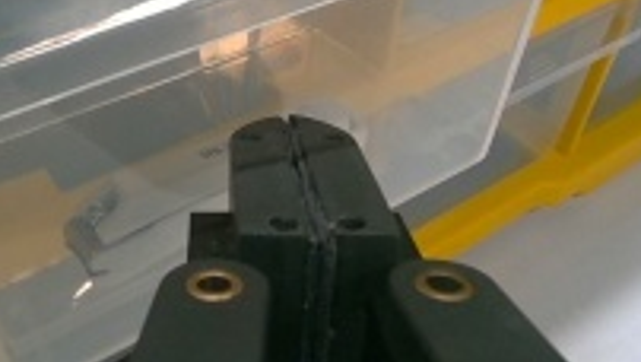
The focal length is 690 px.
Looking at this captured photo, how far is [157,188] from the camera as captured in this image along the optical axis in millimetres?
130

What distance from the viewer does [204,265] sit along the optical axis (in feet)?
0.252

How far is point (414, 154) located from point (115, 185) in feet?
0.304

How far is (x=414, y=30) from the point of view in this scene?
154 mm

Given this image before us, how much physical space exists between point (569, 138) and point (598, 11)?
78 mm

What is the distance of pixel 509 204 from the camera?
29.4 centimetres

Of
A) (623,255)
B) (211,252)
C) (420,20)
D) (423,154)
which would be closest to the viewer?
(211,252)

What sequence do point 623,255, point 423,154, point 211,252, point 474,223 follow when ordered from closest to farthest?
point 211,252
point 423,154
point 474,223
point 623,255

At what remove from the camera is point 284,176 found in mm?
97

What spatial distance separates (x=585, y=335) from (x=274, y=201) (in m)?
0.225

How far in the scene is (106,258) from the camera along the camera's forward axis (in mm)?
131

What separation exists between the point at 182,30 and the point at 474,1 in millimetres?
96

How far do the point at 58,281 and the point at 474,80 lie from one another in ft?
0.373

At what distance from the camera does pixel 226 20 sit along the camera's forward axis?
0.275ft

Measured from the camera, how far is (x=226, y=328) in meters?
0.068

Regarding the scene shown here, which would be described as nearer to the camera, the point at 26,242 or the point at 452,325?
the point at 452,325

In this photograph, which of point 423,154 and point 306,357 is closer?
point 306,357

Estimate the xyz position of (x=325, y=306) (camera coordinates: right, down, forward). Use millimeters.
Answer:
(0, 15, 86)

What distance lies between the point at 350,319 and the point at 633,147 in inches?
10.87

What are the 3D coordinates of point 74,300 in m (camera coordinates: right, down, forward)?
(-0.049, 0.024, 0.132)

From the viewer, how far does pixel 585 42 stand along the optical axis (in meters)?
0.243

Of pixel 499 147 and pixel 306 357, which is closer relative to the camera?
pixel 306 357

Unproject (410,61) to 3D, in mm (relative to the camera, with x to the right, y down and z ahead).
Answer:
(20, -28, 165)
